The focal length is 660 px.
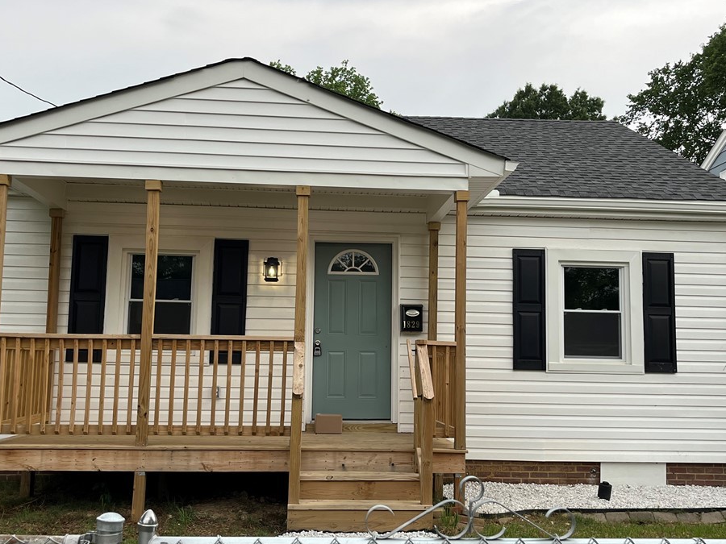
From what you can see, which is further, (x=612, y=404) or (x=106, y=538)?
(x=612, y=404)

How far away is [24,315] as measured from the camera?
7118 mm

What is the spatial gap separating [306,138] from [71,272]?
3.17m

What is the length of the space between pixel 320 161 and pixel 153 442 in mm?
2878

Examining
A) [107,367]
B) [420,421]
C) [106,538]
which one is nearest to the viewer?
[106,538]

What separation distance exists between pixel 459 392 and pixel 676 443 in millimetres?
3236

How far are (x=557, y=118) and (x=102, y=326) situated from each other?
26.5 m

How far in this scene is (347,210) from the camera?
7.49m

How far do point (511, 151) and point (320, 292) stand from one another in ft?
12.0

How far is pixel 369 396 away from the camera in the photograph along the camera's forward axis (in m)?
7.40

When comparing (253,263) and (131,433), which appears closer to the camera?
(131,433)

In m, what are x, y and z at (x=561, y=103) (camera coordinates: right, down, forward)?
(9.03, -7.65, 30.07)

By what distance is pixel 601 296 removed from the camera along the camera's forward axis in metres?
7.61

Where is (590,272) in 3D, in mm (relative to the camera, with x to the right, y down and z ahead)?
(2626, 10, 7626)

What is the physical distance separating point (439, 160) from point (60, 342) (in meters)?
3.68

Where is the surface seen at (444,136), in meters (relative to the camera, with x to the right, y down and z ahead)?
(0.72, -1.21, 5.90)

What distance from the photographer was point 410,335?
7.38 m

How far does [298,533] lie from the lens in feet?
16.6

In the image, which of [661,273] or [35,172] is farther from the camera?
[661,273]

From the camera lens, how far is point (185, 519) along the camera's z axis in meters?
5.44

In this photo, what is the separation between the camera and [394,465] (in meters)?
5.71

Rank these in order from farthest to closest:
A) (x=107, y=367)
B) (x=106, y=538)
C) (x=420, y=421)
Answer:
(x=107, y=367)
(x=420, y=421)
(x=106, y=538)

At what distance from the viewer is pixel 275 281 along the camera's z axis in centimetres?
734
